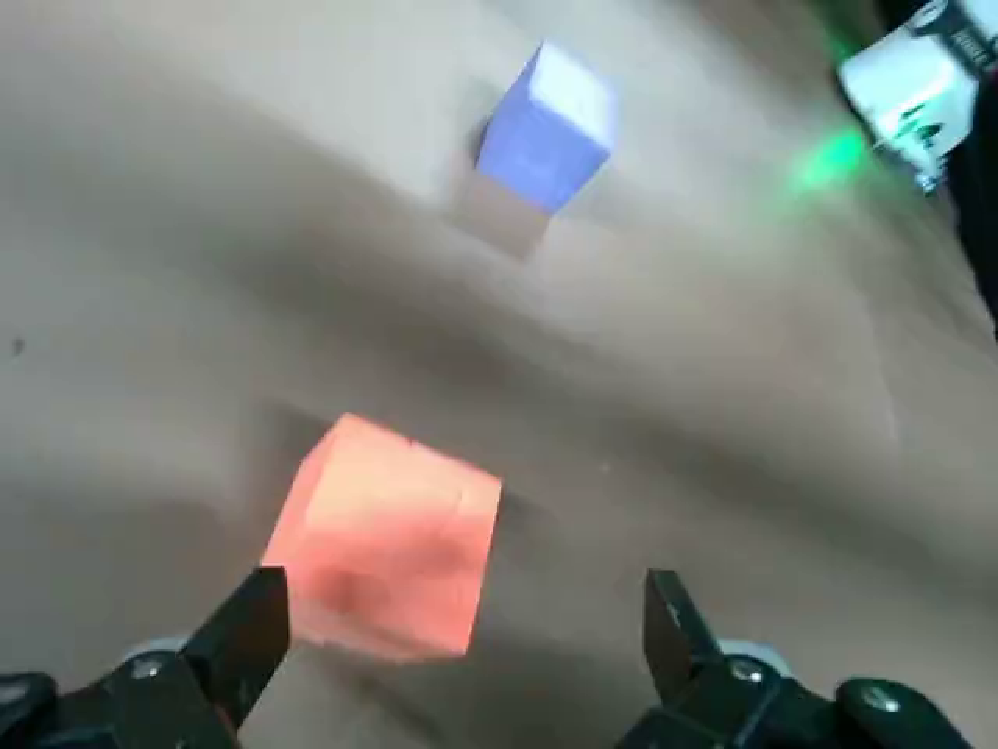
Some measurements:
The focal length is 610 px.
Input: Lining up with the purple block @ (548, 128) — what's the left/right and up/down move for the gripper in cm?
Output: Right by 3.0 cm, up by 16.7 cm
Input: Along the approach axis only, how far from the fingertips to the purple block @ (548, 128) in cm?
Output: ~20.0 cm
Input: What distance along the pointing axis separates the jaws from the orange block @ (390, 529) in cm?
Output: ~3.5 cm
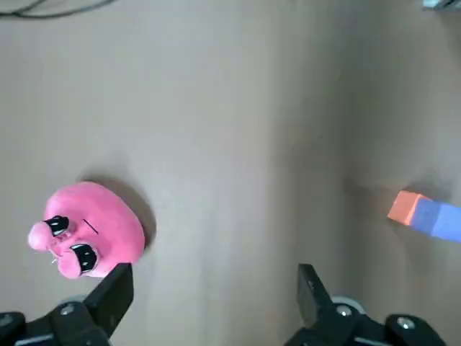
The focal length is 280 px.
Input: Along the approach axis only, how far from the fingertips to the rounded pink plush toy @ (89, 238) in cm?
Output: ~29.0 cm
